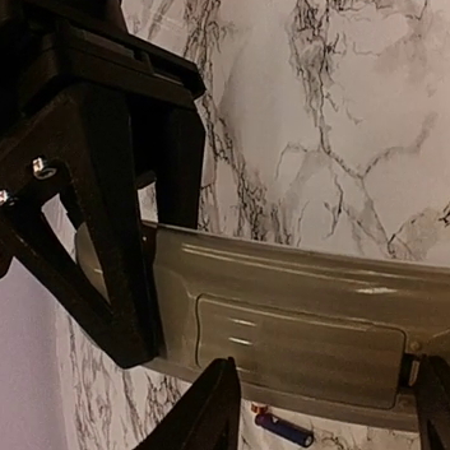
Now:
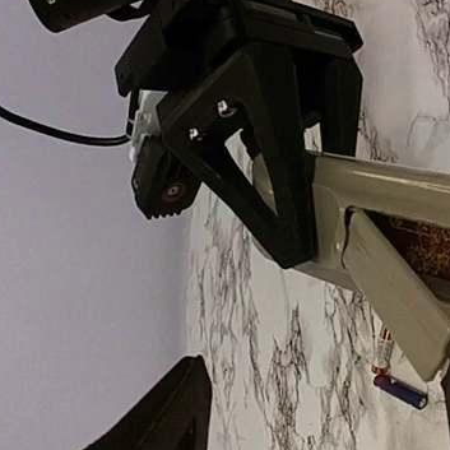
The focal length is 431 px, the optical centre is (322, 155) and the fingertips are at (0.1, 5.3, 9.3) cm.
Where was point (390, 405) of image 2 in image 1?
[275, 444]
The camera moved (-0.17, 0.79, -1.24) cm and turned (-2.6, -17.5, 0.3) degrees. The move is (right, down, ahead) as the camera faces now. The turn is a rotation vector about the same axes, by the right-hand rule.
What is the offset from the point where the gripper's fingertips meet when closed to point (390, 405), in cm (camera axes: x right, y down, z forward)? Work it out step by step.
Match in image 1: (275, 444)
Lens distortion: too large to triangulate
Estimated depth ≈ 26.1 cm
Right of the camera ≈ 4.7 cm
Down from the camera ≈ 17.3 cm
From the fingertips = (right, down, depth) − fingertips = (4.7, 17.3, 26.1) − (0.1, 5.3, 9.3) = (4.6, 12.0, 16.8) cm
Would closing now pinch that exact spot? no
